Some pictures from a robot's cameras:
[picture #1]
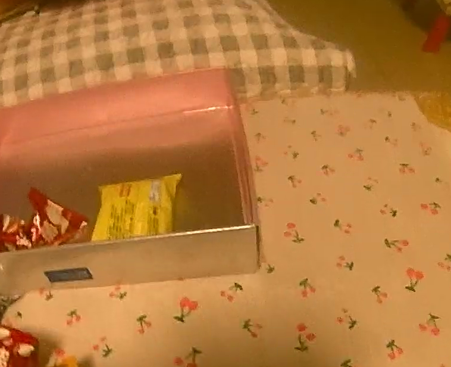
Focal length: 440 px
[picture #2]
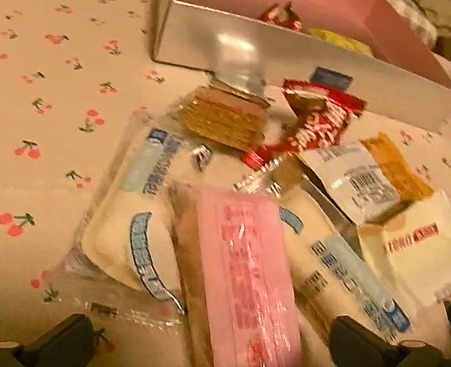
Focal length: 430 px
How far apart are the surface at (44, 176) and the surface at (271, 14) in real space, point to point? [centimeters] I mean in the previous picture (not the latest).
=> around 30.2 cm
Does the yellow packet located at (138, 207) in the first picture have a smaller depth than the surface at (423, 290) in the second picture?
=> no
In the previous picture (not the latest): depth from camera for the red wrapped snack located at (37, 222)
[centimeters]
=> around 29.5 cm
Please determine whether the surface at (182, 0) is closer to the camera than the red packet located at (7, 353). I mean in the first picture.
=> no
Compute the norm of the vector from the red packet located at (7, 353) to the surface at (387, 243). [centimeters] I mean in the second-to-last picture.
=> around 25.9 cm
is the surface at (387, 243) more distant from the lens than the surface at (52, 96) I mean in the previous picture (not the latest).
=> no
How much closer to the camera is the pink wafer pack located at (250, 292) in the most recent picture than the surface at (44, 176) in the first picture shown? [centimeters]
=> 23.9 cm
